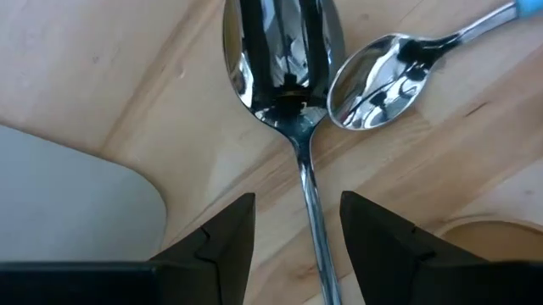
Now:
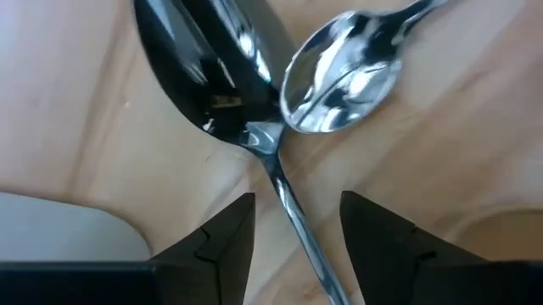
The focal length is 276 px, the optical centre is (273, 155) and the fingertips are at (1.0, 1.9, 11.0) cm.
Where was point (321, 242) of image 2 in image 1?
[326, 227]
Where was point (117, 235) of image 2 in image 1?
[139, 198]
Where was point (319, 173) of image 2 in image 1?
[336, 166]
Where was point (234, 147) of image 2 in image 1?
[268, 131]
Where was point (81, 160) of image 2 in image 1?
[121, 121]
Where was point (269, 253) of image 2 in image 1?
[275, 232]
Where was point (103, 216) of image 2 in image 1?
[130, 175]
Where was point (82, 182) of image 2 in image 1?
[118, 140]
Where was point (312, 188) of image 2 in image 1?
[328, 177]
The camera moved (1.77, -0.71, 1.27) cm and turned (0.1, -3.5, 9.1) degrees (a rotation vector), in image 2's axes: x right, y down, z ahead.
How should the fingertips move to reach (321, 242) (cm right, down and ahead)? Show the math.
Same point in image 1: (326, 227)
Lens distortion: small
Corrected for the turn = (326, 227) rotated by (-0.1, 3.5, -9.1) degrees = (355, 218)
Disparity in x = 355 - 321 = 34 px
Pixels from centre = 355 - 273 = 82 px
Depth = (focal length · move right - pixels from centre · move ahead) / disparity = (276 · 1.77 - 82 · 1.27) / 34 = (488.52 - 104.14) / 34 = 384.38 / 34 = 11.3 cm
Right of the camera = (x - centre x) · depth / focal length = (321 - 273) · 11.3 / 276 = 2.0 cm
Down from the camera = (y - centre y) · depth / focal length = (242 - 155) · 11.3 / 276 = 3.6 cm
From the fingertips = (right, down, depth) - fingertips = (2.0, 3.6, 11.3) - (1.0, 1.9, 11.0) = (1.0, 1.7, 0.3) cm
If I closed now, would that point be between the fingertips? maybe
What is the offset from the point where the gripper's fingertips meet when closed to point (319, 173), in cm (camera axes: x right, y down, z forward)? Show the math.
Same point in image 1: (336, 166)
Lens distortion: small
Corrected for the turn = (336, 166) rotated by (-0.1, 3.5, -9.1) degrees = (355, 155)
Disparity in x = 355 - 319 = 36 px
Pixels from centre = 355 - 273 = 82 px
Depth = (focal length · move right - pixels from centre · move ahead) / disparity = (276 · 1.77 - 82 · 1.27) / 36 = (488.52 - 104.14) / 36 = 384.38 / 36 = 10.7 cm
Right of the camera = (x - centre x) · depth / focal length = (319 - 273) · 10.7 / 276 = 1.8 cm
Down from the camera = (y - centre y) · depth / focal length = (173 - 155) · 10.7 / 276 = 0.7 cm
From the fingertips = (right, down, depth) - fingertips = (1.8, 0.7, 10.7) - (1.0, 1.9, 11.0) = (0.8, -1.2, -0.3) cm
If I closed now, would that point be between the fingertips? maybe
